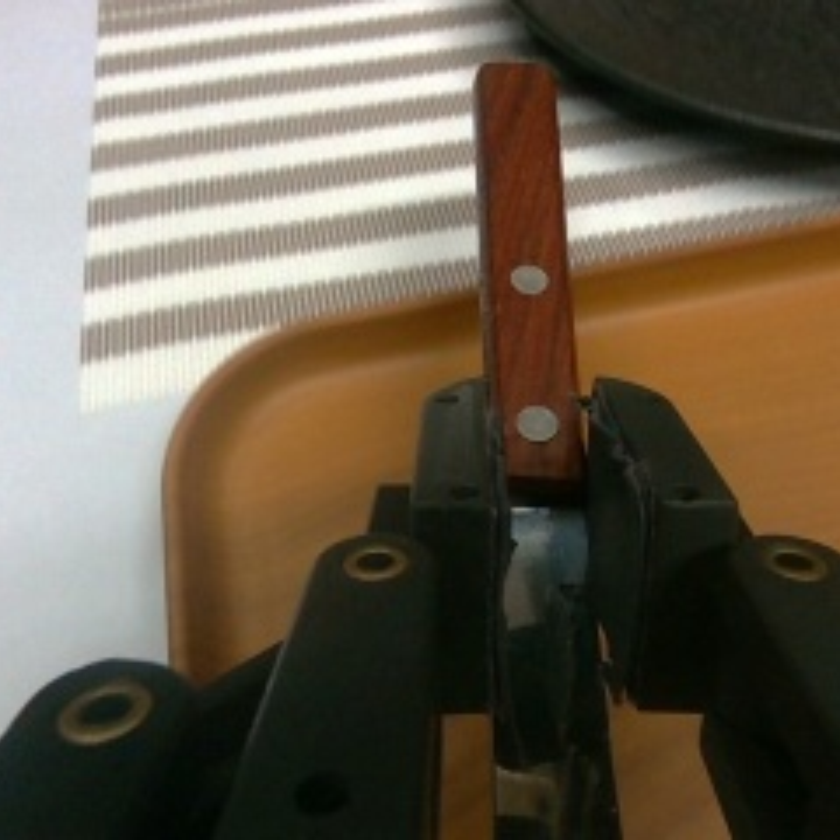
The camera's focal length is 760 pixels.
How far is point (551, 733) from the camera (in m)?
0.084
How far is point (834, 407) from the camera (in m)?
0.160
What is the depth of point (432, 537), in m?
0.076
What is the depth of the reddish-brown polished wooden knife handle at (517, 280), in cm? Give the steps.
Real span ≈ 1.2 cm
Endpoints: (486, 283), (569, 276)
Apparent span = √((569 − 486)² + (283 − 276)²) = 83 px
Distance = focal length × real span ÷ apparent span = 760 × 1.2 ÷ 83 = 11.0 cm
